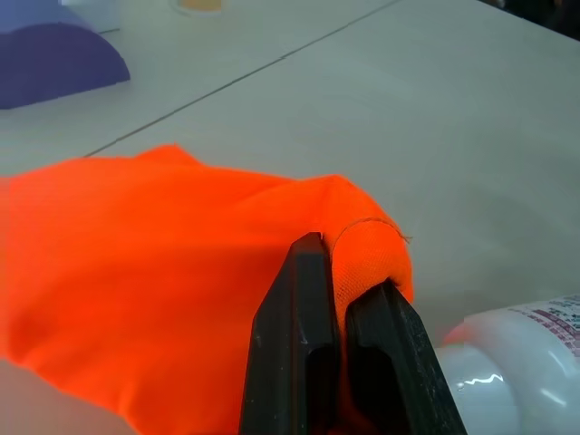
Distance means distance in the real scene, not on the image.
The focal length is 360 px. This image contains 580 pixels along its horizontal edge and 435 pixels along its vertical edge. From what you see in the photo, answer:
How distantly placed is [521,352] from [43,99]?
11.30 inches

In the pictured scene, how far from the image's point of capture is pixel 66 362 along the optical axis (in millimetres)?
118

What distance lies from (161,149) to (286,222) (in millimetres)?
137

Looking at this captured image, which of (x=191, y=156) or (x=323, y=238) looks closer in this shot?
(x=323, y=238)

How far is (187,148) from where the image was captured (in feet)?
0.763

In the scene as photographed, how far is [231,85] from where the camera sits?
0.939ft

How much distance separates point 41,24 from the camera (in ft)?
0.679

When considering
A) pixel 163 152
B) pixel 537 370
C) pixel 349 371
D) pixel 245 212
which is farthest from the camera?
pixel 163 152

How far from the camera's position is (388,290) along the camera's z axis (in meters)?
0.067

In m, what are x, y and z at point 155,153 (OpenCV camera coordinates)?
(-0.078, -0.038, 0.208)

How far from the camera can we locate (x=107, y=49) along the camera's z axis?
0.241 m

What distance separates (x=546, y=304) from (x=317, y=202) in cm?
7.3

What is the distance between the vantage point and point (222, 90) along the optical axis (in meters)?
0.280

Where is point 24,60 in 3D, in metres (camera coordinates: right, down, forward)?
(-0.159, -0.095, 0.213)

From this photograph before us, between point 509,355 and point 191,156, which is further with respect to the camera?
point 191,156

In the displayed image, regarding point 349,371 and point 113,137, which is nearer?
point 349,371

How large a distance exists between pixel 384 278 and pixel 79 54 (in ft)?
0.831

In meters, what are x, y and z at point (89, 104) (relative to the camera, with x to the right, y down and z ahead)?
(-0.136, -0.078, 0.242)

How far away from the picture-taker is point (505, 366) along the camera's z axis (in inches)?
3.56

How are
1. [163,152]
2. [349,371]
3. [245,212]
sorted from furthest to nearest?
[163,152], [245,212], [349,371]

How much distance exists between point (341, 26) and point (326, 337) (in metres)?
0.428

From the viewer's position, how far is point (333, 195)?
0.092m

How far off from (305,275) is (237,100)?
0.233 m
